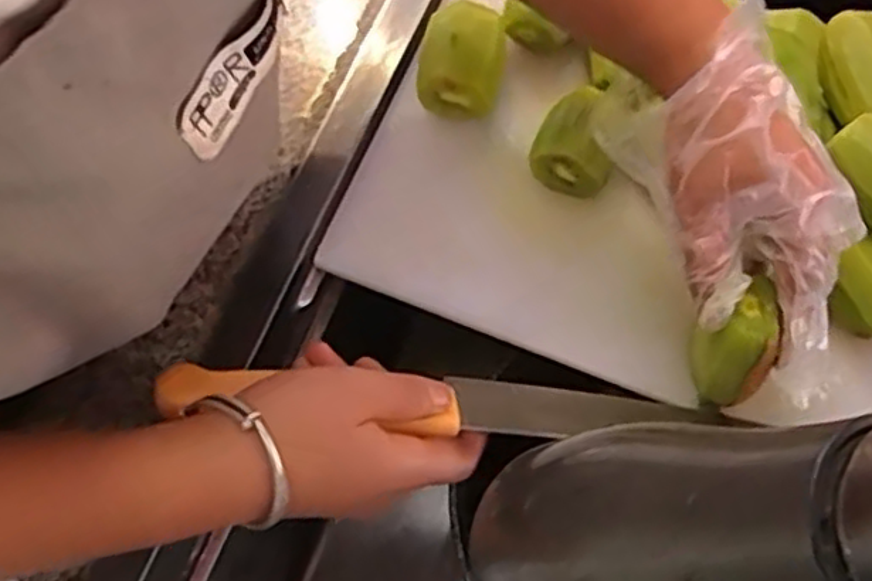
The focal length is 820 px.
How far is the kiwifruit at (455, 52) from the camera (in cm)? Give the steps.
Edges: (460, 0), (460, 119)
True size: about 6.6 cm
Size in pixels = 119 - 0 = 119 px
Distance = focal length * true size / size in pixels = 820 * 6.6 / 119 = 45.5 cm
